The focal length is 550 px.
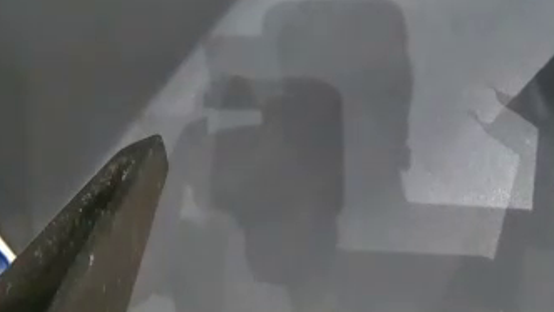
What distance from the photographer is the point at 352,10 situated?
0.164m

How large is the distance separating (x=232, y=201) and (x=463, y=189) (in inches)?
2.71

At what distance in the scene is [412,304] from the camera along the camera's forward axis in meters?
0.148

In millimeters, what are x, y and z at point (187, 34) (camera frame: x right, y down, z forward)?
(-28, -39, 181)

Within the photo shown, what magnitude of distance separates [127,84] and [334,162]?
7.5 centimetres

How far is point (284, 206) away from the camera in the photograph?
0.538 feet

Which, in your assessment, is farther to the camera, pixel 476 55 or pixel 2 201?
pixel 2 201

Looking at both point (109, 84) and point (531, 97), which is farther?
point (109, 84)

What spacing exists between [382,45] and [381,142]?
0.093 ft

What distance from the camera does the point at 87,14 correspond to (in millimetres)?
192

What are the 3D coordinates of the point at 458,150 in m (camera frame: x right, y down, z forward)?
(0.051, -0.001, 0.149)

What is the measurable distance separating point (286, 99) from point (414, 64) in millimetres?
40

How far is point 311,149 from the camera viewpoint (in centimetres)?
16.3

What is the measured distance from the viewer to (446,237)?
14.7 centimetres

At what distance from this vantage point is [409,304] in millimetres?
148

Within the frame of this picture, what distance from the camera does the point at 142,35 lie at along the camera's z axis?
18.6 centimetres

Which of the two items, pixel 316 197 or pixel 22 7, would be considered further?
pixel 22 7

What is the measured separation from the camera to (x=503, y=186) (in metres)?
0.144

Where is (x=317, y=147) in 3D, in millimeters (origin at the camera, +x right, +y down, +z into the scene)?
(13, -2, 163)

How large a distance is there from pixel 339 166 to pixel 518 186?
1.99 inches
